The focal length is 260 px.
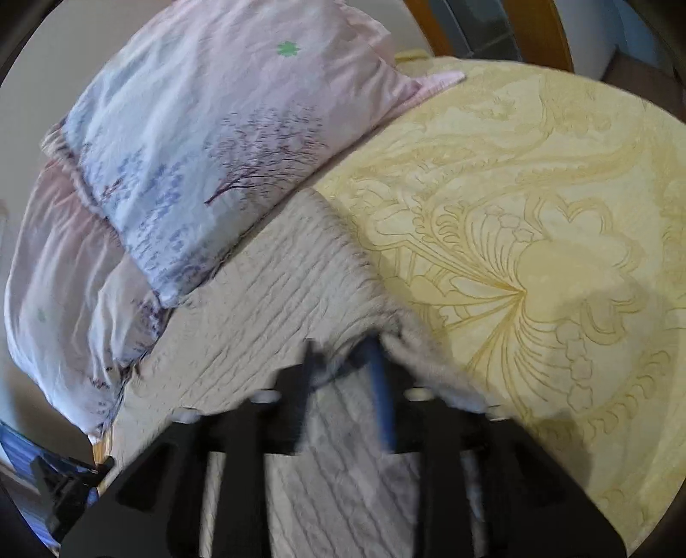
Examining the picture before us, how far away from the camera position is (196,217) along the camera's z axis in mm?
237

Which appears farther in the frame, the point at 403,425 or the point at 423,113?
the point at 423,113

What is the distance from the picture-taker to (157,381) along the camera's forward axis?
24.6cm

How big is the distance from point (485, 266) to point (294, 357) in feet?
0.380

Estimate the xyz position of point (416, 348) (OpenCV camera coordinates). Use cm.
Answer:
(3.1, 2.9, 10.5)

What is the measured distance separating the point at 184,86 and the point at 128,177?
12.1 cm

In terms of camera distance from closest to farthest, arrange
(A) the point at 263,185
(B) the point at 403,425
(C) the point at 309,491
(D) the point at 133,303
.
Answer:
(B) the point at 403,425 → (C) the point at 309,491 → (A) the point at 263,185 → (D) the point at 133,303

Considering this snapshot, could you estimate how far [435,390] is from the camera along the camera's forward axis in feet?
0.298

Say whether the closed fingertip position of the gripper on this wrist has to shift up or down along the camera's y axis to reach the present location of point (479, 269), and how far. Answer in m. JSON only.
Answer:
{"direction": "up", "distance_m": 0.041}

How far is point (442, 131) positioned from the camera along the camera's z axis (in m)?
0.196

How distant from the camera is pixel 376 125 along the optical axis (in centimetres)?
25.1

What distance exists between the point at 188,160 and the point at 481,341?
0.278 m

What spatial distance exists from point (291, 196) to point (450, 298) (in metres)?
0.211

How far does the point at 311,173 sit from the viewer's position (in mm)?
261

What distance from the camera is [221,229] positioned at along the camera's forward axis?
251 mm

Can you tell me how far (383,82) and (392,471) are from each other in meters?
0.334

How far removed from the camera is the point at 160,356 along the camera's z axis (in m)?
0.268

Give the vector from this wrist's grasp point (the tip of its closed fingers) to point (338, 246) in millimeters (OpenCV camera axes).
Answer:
(-4, -56, 29)

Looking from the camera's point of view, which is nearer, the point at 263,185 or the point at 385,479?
the point at 385,479

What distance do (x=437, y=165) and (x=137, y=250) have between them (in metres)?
0.329

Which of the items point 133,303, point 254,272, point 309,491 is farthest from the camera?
point 133,303

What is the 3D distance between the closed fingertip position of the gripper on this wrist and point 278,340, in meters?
0.053

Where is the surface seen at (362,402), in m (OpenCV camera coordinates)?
(0.009, 0.056, 0.111)

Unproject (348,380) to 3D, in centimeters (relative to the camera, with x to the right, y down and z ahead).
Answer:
(0.3, 4.9, 12.1)

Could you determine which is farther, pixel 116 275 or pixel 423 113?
pixel 116 275

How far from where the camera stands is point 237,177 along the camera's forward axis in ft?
0.749

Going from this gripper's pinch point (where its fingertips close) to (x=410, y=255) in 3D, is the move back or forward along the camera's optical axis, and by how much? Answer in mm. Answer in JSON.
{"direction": "forward", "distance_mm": 20}
